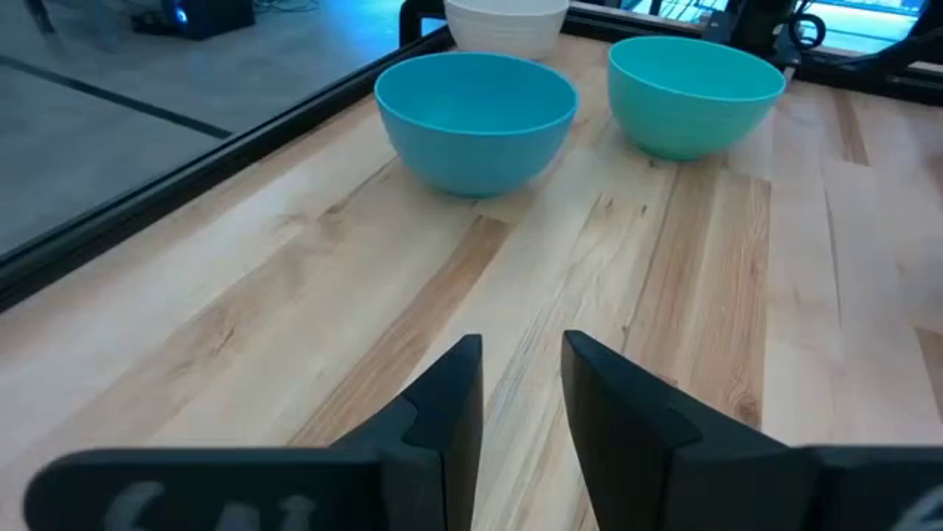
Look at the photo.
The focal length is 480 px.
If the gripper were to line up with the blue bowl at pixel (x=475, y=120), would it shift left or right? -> Left
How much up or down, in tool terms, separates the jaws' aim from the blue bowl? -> Up by 3.6 centimetres
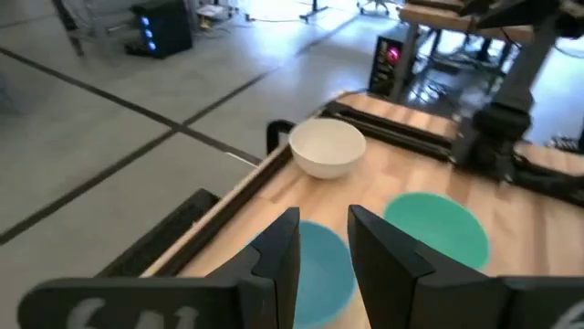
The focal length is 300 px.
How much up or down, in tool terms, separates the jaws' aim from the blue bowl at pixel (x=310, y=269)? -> Down by 22.7 centimetres
